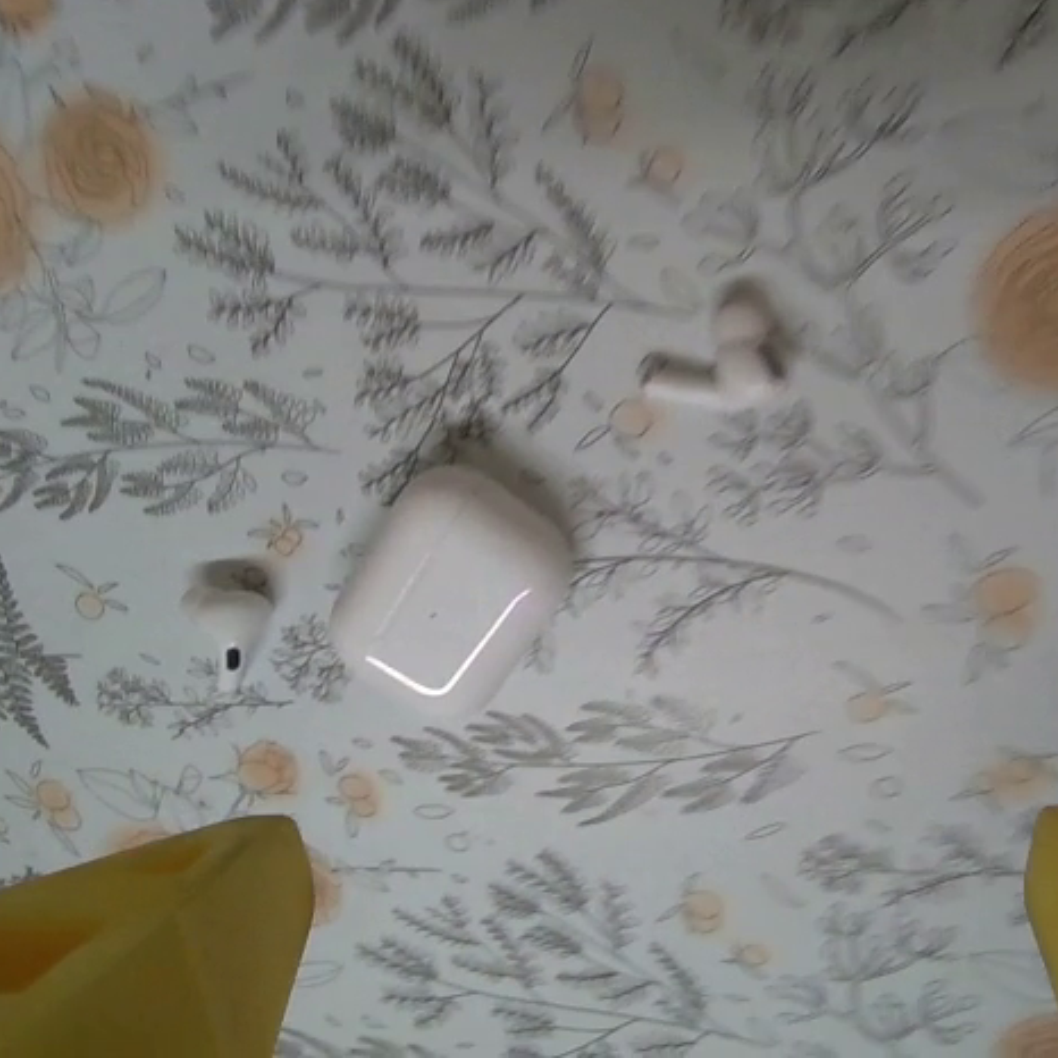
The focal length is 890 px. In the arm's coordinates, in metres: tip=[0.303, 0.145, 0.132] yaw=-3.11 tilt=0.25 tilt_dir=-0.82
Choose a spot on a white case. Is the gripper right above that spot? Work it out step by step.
White case: pixel (448, 582)
Going straight down, the gripper lands at: (746, 539)
Error right in the picture ~ -0.066 m
Error up in the picture ~ -0.007 m
Picture right, in the arm's axes = (cos(yaw), sin(yaw)) = (cos(-3.11), sin(-3.11)) = (-1.000, -0.032)
Picture up, in the arm's axes = (-sin(yaw), cos(yaw)) = (0.032, -1.000)
Move = error right * picture right + error up * picture up = -0.066 * (-1.000, -0.032) + (-0.007) * (0.032, -1.000) = (0.066, 0.009) m
Target = tip + move = (0.303, 0.145) + (0.066, 0.009) = (0.369, 0.154) m
Distance to move = sqrt(0.066**2 + 0.009**2) = 0.067 m
Lined up (within 0.02 m)? 0.067 >= 0.02, so no
